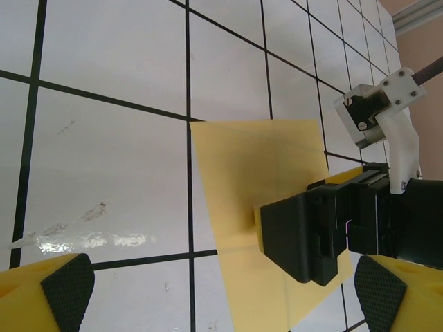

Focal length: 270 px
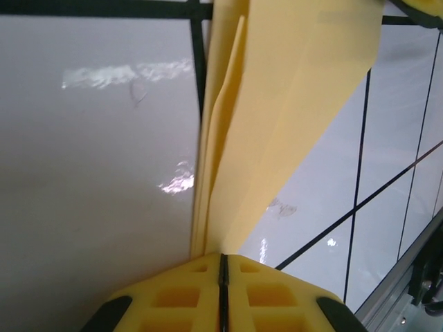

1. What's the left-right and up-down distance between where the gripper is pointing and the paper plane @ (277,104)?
right: 1.8 centimeters / up: 5.0 centimeters
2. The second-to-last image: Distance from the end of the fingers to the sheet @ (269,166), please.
roughly 17.7 centimeters
